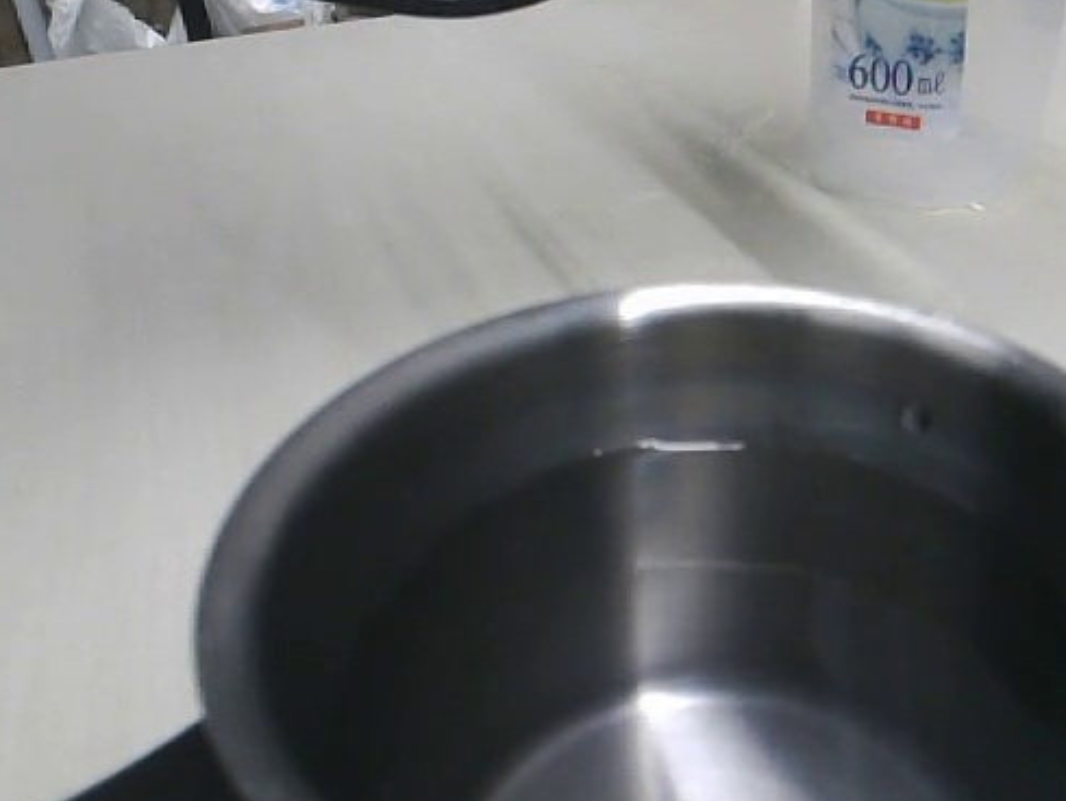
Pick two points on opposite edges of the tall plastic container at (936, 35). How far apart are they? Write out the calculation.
True size ≈ 7.1 cm
Edges: (812, 76), (1051, 76)
Size in the image = 1051 − 812 = 239 px
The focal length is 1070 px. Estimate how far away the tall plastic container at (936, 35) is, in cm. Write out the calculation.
Depth = focal length × true size ÷ size in the image = 1070 × 7.1 ÷ 239 = 31.8 cm
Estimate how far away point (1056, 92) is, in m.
0.424
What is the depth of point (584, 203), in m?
0.348
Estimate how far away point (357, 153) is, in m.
0.389
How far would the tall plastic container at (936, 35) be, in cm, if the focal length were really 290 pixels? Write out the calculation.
Depth = focal length × true size ÷ size in the image = 290 × 7.1 ÷ 239 = 8.6 cm
